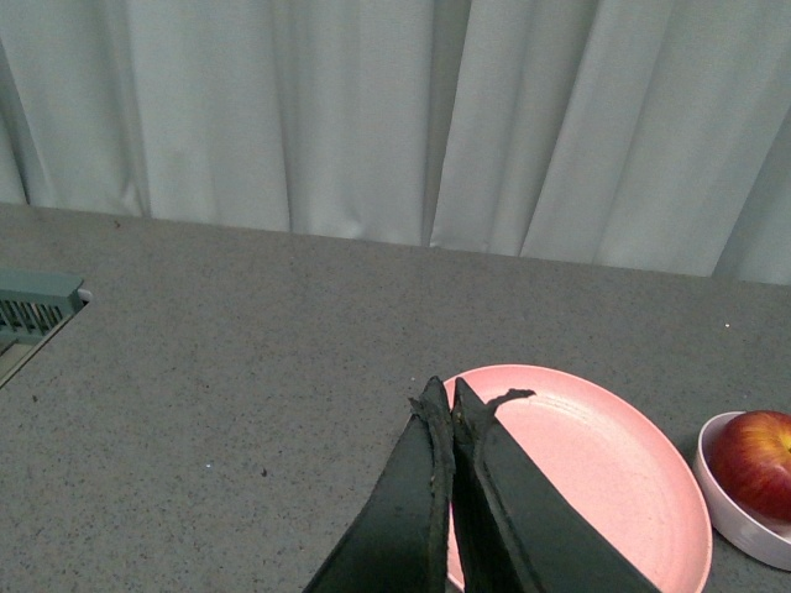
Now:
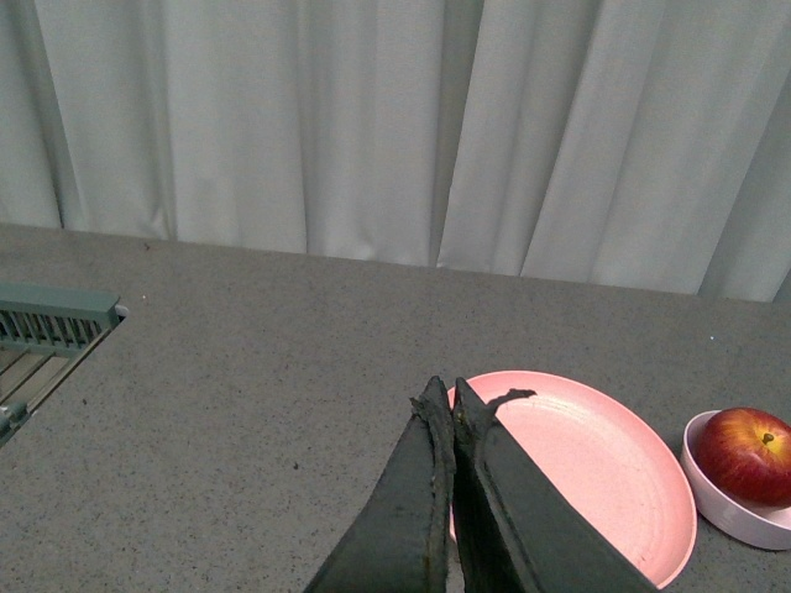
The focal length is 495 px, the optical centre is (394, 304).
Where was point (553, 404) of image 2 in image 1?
[552, 402]
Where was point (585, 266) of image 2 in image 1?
[590, 246]
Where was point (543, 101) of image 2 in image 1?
[547, 62]
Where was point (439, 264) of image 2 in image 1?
[432, 244]
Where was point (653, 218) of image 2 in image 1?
[666, 193]
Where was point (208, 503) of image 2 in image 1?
[163, 516]
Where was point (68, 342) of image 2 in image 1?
[30, 329]
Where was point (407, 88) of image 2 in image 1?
[395, 47]
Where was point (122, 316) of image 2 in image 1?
[86, 301]
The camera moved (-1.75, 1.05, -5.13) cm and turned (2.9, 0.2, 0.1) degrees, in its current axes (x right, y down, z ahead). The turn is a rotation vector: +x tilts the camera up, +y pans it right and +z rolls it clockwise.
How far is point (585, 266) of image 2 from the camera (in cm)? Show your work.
In image 1: (590, 246)
Lens distortion: small
Corrected for the turn = (590, 246) rotated by (-2.9, -0.2, -0.1) degrees = (587, 271)
Parallax in y = 271 − 266 = 5 px, too small to triangulate
Depth ≈ 71.9 cm
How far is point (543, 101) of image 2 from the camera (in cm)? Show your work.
In image 1: (547, 62)
Lens distortion: small
Corrected for the turn = (547, 62) rotated by (-2.9, -0.2, -0.1) degrees = (541, 92)
Parallax in y = 92 − 101 = -9 px, too small to triangulate
Depth ≈ 60.9 cm
